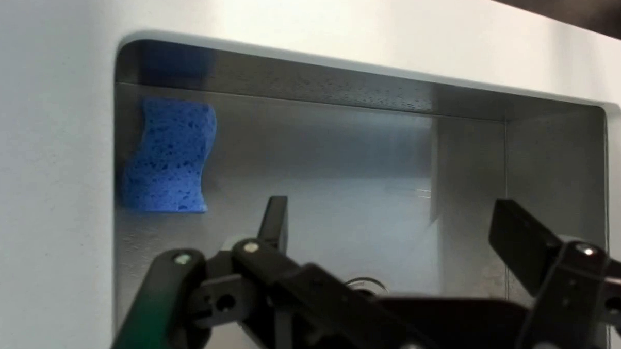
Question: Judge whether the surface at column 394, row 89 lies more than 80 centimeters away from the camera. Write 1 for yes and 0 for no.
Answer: 0

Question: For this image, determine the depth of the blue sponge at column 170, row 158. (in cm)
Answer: 37.5

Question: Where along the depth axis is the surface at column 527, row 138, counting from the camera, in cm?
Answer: 59.4

